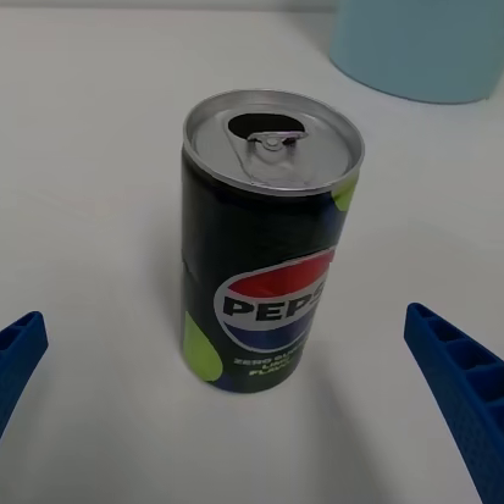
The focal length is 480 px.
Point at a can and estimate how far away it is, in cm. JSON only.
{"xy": [269, 250], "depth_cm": 12.8}
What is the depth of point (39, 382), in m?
0.169
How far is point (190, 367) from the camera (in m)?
0.179
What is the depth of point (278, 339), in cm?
15.5
